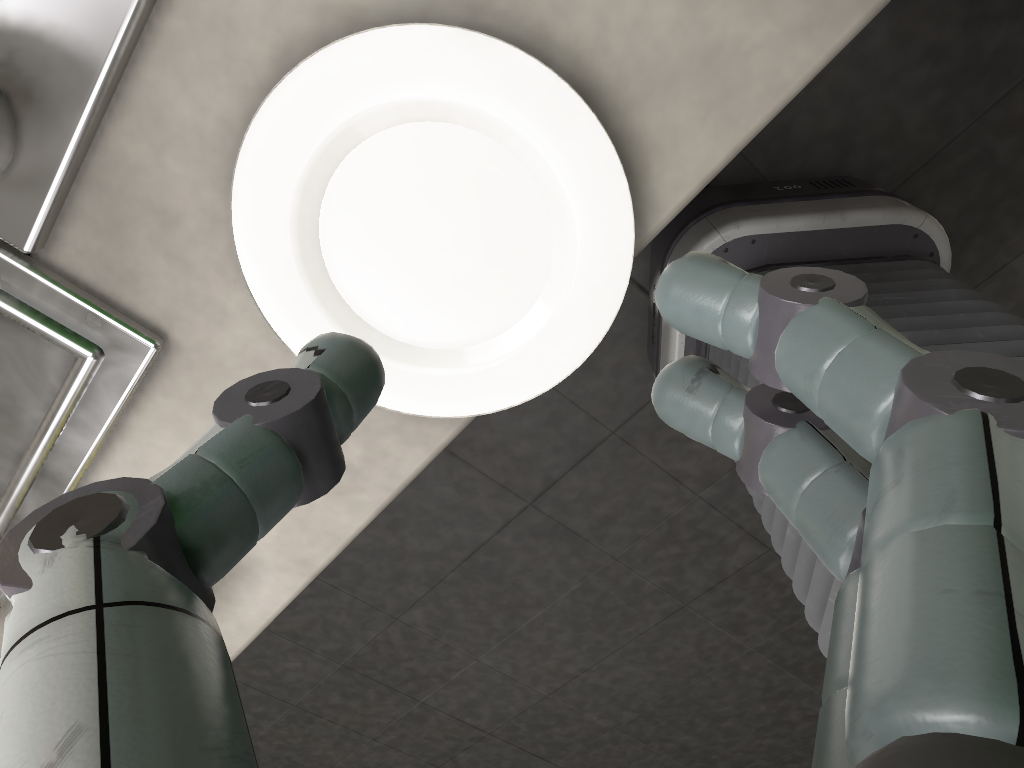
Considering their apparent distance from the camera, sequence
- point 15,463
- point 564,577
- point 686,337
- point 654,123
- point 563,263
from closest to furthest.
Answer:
point 654,123 → point 563,263 → point 15,463 → point 686,337 → point 564,577

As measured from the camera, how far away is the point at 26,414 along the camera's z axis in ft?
1.391

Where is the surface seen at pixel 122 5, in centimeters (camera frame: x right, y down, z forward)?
(-18.8, -18.3, 29.6)

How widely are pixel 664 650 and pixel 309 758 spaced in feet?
4.802

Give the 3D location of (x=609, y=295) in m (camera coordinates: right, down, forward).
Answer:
(0.058, -0.053, 0.368)

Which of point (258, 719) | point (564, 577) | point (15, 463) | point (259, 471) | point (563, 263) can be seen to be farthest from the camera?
point (258, 719)

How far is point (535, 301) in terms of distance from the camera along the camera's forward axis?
1.256ft

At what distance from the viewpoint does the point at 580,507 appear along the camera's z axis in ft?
5.538

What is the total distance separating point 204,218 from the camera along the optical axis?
14.29 inches

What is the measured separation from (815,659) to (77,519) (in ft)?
7.866

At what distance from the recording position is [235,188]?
33.6 cm

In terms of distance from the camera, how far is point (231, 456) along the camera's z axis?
9.2cm

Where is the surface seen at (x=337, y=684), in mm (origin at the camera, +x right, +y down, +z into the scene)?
(-606, 1043, 2132)

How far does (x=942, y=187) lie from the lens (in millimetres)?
1227

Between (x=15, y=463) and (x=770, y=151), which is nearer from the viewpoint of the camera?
(x=15, y=463)

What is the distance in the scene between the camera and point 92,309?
38.2cm

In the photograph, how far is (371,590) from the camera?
6.151 ft

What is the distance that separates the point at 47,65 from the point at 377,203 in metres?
0.173

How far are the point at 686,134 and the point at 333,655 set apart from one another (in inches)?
83.39

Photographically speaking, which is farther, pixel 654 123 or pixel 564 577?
pixel 564 577

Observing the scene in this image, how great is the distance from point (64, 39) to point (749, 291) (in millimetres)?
364

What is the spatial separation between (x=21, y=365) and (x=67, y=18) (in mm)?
222

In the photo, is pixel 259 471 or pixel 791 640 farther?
pixel 791 640
